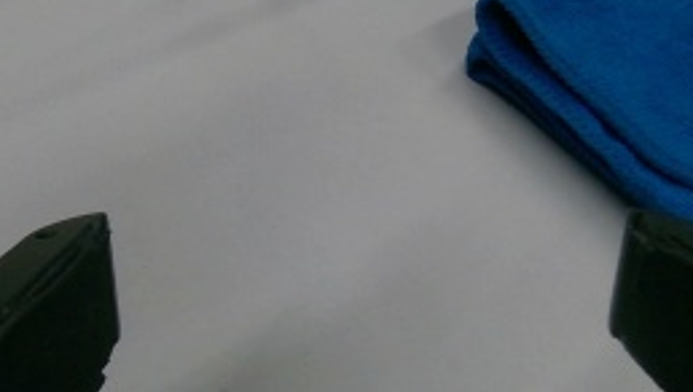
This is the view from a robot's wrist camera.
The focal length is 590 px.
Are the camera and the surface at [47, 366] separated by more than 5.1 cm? yep
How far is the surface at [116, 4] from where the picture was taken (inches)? Close to 8.1 in.
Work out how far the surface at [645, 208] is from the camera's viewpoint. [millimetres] 175 mm.
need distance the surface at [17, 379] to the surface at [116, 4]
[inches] The distance is about 6.9 in.
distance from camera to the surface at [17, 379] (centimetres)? The depth is 6.5 cm.
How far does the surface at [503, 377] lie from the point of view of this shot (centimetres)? About 14.2 cm from the camera.
